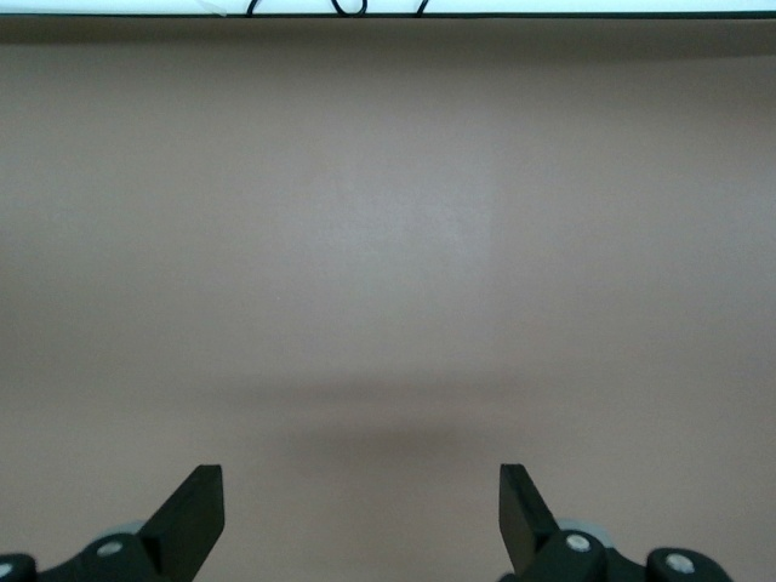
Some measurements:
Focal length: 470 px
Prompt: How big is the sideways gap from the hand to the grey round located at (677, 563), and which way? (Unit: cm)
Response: right: 6.8

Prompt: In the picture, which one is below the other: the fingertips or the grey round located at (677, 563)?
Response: the grey round located at (677, 563)

